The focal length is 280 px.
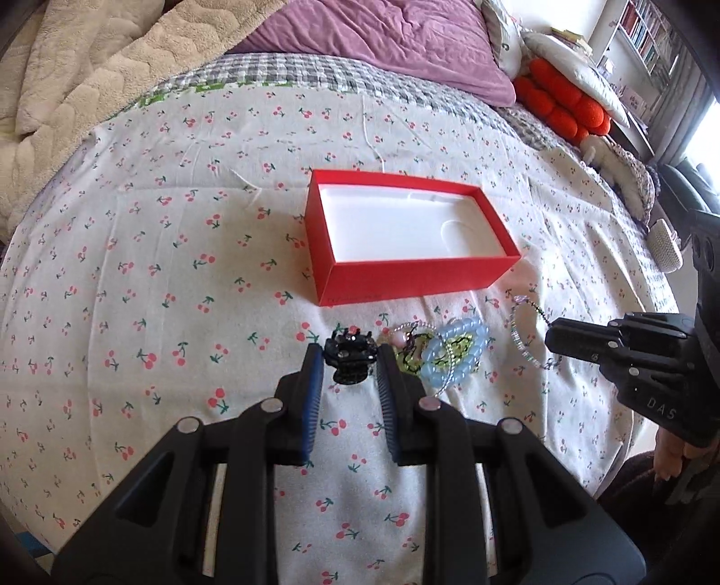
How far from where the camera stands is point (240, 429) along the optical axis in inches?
2.56

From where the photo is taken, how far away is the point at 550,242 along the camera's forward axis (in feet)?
1.092

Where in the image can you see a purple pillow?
[383, 40]

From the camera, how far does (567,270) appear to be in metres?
0.322

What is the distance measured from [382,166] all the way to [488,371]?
24.7 centimetres

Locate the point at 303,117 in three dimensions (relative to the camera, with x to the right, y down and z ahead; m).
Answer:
(-0.059, -0.221, 0.317)

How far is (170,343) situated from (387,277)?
0.534 feet

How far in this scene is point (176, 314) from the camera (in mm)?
175

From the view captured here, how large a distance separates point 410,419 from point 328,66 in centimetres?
51.4

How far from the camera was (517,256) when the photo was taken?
221 millimetres

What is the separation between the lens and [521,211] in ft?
1.142

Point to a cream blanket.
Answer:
(90,67)

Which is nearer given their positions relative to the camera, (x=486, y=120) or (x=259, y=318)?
(x=259, y=318)

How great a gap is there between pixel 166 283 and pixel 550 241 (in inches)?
18.83

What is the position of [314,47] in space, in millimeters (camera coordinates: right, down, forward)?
(-71, -493, 417)

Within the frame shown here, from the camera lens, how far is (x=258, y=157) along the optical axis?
254 mm

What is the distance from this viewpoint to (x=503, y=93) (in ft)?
1.851

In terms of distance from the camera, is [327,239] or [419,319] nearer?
[327,239]

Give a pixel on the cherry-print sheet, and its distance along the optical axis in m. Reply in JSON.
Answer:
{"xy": [134, 269], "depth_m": 0.183}

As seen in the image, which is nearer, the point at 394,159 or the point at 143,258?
the point at 143,258
